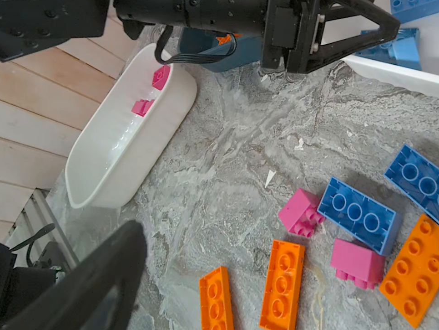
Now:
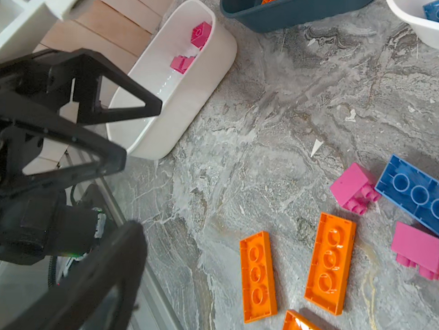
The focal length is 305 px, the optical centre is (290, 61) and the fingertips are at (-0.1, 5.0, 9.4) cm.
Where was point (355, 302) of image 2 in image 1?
[306, 323]
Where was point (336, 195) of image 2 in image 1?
[284, 221]
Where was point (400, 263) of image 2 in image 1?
[341, 278]
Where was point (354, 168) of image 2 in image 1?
[299, 193]
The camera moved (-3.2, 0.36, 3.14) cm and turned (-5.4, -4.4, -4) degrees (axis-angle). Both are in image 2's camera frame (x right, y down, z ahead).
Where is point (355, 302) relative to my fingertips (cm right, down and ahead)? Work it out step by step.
In image 1: (306, 323)
Lens distortion: small
Corrected for the turn = (306, 323) rotated by (5.4, 4.4, 4) degrees = (311, 279)
Parallax in x = 311 − 355 = -44 px
Pixels from centre = 311 − 290 = 21 px
Depth = (focal length × move right − pixels from centre × move ahead) / parallax = (305 × (-3.2) − 21 × 3.14) / (-44) = (-976 − 65.94) / (-44) = -1041.94 / (-44) = 23.7 cm
Right of the camera ≈ 5.1 cm
Down from the camera ≈ 17.6 cm
From the fingertips = (right, down, depth) − fingertips = (5.1, 17.6, 23.7) − (-0.1, 5.0, 9.4) = (5.2, 12.6, 14.3) cm
Between the fingers? no
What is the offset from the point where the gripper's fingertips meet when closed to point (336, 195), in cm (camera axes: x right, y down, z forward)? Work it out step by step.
In image 1: (284, 221)
Lens distortion: small
Corrected for the turn = (284, 221) rotated by (5.4, 4.4, 4) degrees = (297, 186)
Parallax in x = 297 − 336 = -39 px
Pixels from centre = 297 − 290 = 7 px
Depth = (focal length × move right − pixels from centre × move ahead) / parallax = (305 × (-3.2) − 7 × 3.14) / (-39) = (-976 − 21.98) / (-39) = -997.98 / (-39) = 25.6 cm
Right of the camera ≈ 3.9 cm
Down from the camera ≈ 10.5 cm
From the fingertips = (right, down, depth) − fingertips = (3.9, 10.5, 25.6) − (-0.1, 5.0, 9.4) = (4.0, 5.5, 16.2) cm
Between the fingers? no
